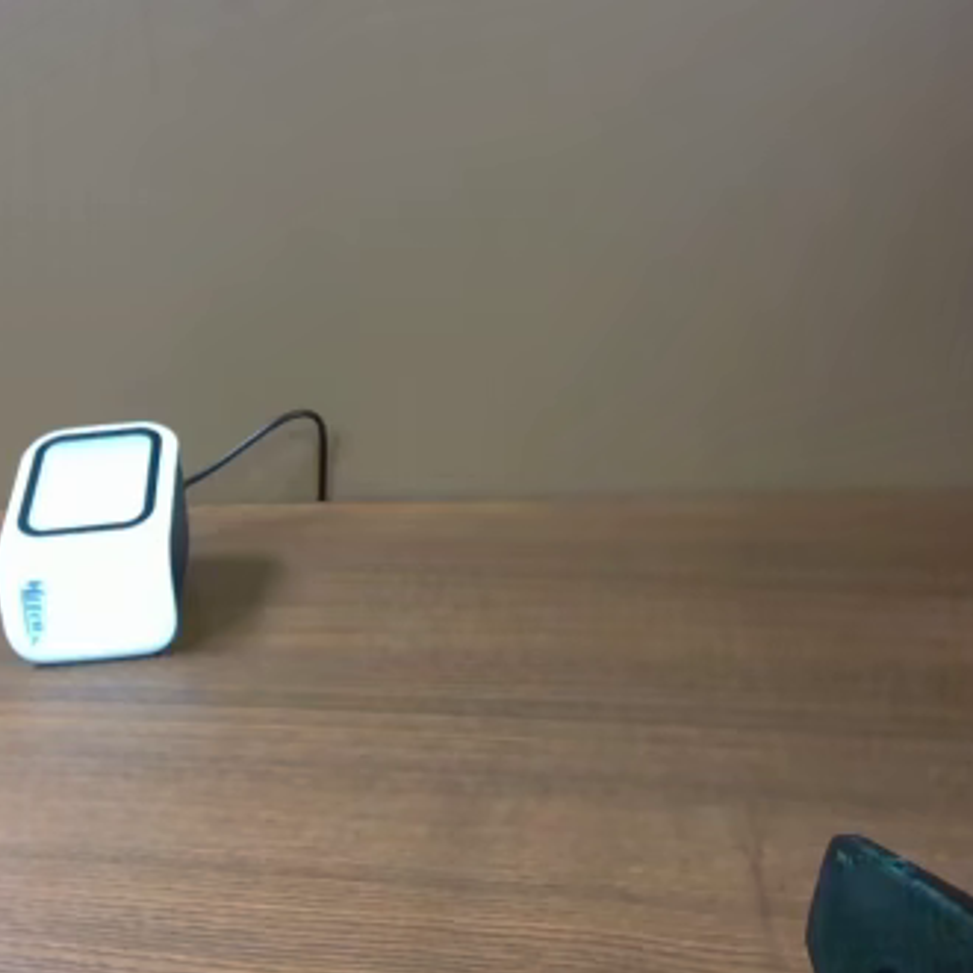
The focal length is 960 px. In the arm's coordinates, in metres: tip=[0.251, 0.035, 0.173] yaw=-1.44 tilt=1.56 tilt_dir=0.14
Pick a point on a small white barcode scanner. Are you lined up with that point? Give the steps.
Small white barcode scanner: pixel (95, 532)
Going straight down, the gripper lands: below the picture
Offset right in the picture ~ -0.142 m
Offset up in the picture ~ 0.361 m
Picture right, in the arm's axes = (cos(yaw), sin(yaw)) = (cos(-1.44), sin(-1.44)) = (0.130, -0.991)
Picture up, in the arm's axes = (-sin(yaw), cos(yaw)) = (0.991, 0.130)
Move = offset right * picture right + offset up * picture up = -0.142 * (0.130, -0.991) + 0.361 * (0.991, 0.130) = (0.339, 0.188) m
Goal = tip + move = (0.251, 0.035) + (0.339, 0.188) = (0.590, 0.223) m
Distance to move = sqrt(0.339**2 + 0.188**2) = 0.388 m
Lined up (within 0.02 m)? 0.388 >= 0.02, so no
